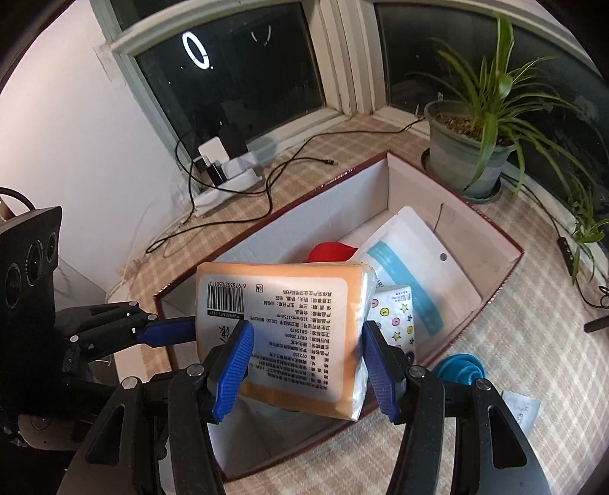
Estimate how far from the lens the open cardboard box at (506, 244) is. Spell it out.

fifteen centimetres

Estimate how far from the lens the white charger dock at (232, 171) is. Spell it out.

thirty-eight centimetres

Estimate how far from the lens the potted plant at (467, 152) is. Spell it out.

twenty-three centimetres

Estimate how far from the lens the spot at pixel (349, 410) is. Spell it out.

ten centimetres

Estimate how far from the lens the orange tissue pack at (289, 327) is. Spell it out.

eleven centimetres

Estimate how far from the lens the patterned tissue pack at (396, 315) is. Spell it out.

sixteen centimetres

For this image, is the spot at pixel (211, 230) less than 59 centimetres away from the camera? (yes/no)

yes

